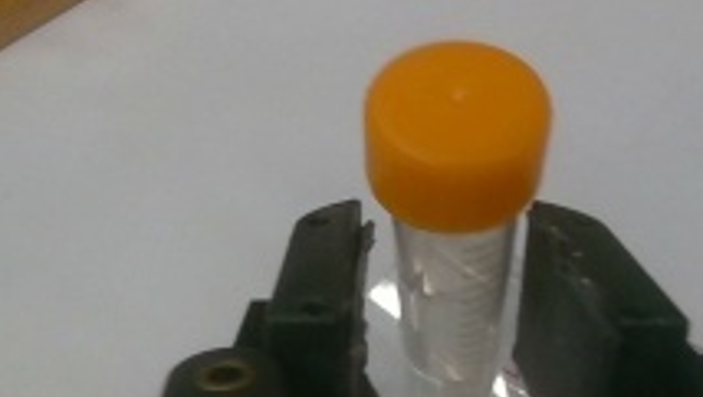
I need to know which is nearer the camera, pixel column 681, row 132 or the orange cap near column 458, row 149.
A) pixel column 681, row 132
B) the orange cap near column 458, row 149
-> B
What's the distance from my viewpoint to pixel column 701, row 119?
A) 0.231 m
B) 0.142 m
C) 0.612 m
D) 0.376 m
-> A
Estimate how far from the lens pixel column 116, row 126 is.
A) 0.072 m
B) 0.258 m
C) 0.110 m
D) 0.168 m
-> B
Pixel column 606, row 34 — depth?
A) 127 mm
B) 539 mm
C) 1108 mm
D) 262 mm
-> D
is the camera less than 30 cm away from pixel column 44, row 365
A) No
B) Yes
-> B
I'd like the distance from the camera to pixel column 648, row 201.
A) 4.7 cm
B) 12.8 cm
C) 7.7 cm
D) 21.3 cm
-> D
